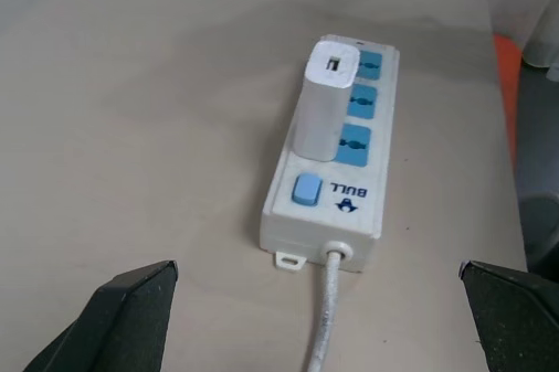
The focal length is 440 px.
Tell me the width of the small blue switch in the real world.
~1.3 cm
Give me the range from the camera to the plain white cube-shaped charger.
~19.6 cm
